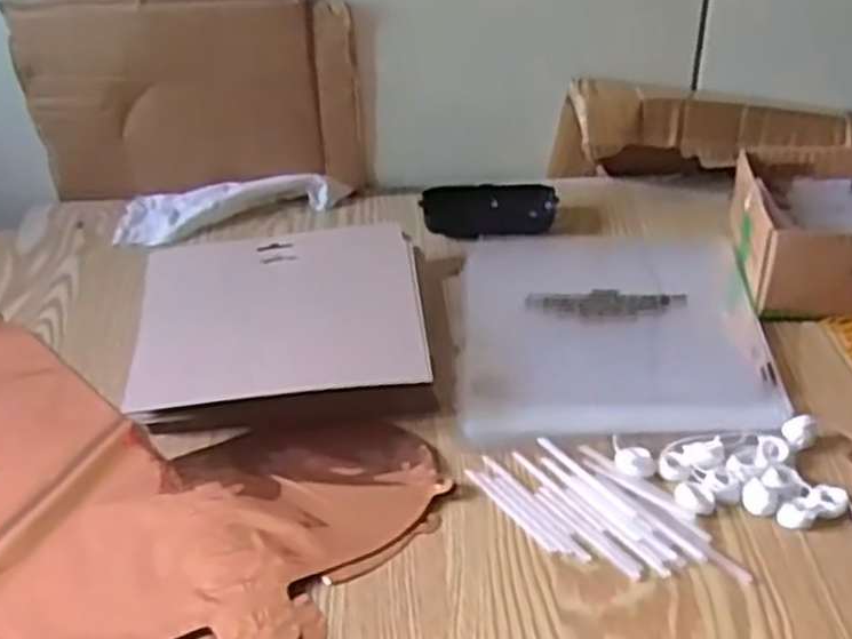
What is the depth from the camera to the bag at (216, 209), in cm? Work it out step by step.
Edges: (116, 226), (350, 188)
True span across the view ≈ 20.5 cm
Apparent span = sqrt((350 - 116)^2 + (226 - 188)^2) = 237 px
Focal length ≈ 920 px
Distance from the camera = focal length * true span / apparent span = 920 * 20.5 / 237 = 79.6 cm
